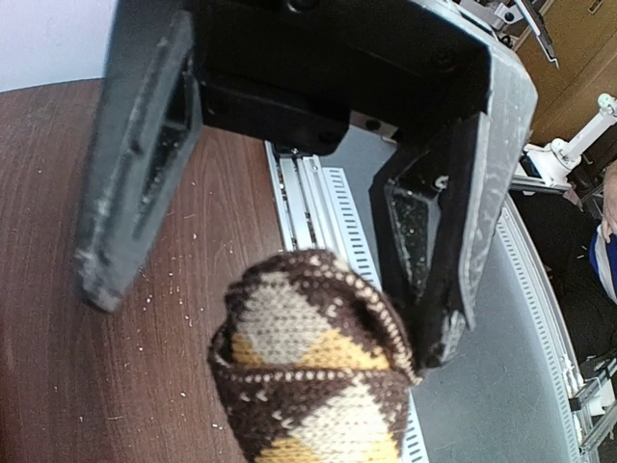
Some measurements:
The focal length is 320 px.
Input: I'd like the distance from the camera to point [148, 258]. Give it in centimetres.
Output: ~38.5 centimetres
Input: I'm checking: point [54, 384] further than 60 centimetres from the camera? Answer yes or no.
Output: no
Input: Range to point [179, 247], in centimetres?
Output: ~40.6 centimetres
Input: Distance from point [402, 59] to point [54, 384], in centimetres?
Output: ~44.1 centimetres
Input: Could you work out the distance between point [148, 258] and point [469, 103], in centimetres?
Output: ~41.0 centimetres
Input: Which is closer: point [323, 130], point [242, 193]?
Output: point [323, 130]
Input: Estimate the distance from the camera to point [402, 59]. Give it in centimetres.
Output: ~7.7 centimetres
